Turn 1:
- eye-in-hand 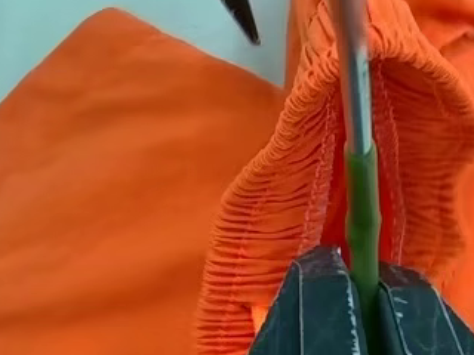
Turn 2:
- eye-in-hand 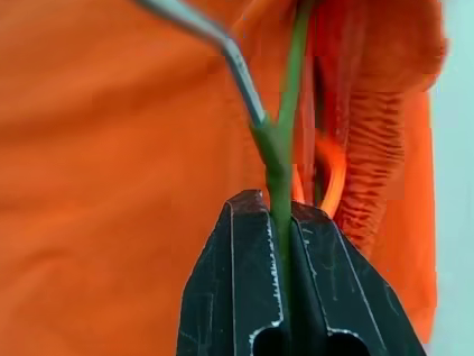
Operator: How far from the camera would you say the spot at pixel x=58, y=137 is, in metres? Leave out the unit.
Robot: 0.207
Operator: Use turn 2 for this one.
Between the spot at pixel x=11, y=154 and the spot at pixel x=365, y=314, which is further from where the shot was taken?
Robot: spot at pixel x=11, y=154
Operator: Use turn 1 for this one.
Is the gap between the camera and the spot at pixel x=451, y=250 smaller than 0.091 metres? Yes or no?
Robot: No.
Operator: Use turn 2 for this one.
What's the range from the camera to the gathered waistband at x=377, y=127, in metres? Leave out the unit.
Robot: 0.124
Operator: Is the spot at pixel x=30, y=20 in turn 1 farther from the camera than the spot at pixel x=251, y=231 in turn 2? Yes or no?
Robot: Yes.
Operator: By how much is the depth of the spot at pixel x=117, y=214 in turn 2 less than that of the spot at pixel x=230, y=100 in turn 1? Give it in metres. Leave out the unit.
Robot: 0.072
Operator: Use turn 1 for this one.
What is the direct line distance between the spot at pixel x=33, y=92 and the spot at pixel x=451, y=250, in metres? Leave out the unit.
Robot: 0.207
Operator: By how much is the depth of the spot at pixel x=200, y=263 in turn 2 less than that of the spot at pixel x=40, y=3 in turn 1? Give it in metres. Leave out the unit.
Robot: 0.243
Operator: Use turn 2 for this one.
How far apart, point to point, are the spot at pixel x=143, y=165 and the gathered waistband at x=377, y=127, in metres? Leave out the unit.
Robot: 0.115
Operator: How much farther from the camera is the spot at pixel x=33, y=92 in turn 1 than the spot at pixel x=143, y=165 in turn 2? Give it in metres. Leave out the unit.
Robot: 0.071
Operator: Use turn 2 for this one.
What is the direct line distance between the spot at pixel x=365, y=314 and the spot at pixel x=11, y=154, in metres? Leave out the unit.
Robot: 0.190
